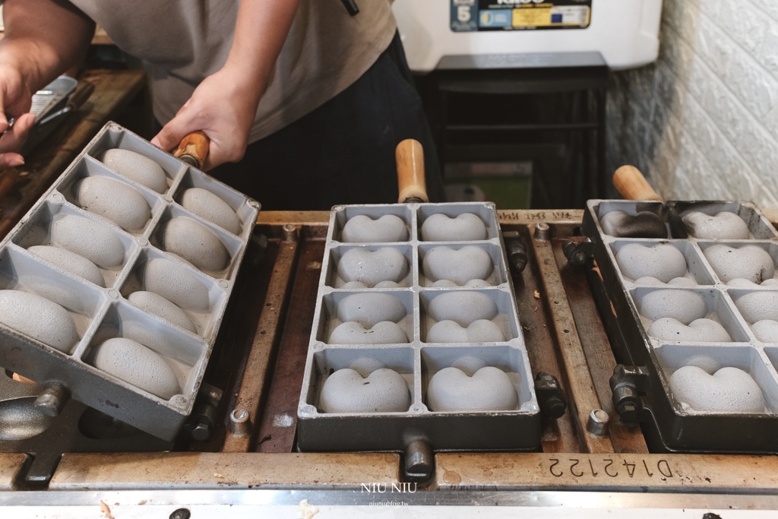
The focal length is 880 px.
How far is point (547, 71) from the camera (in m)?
1.42
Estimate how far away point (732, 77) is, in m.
1.20
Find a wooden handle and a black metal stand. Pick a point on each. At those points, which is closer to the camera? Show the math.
Wooden handle: at (411, 172), depth ≈ 87.6 cm
Black metal stand: at (527, 129), depth ≈ 177.3 cm
Compare the depths: 87.6 < 177.3
Closer to the camera: wooden handle
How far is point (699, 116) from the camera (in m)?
1.33
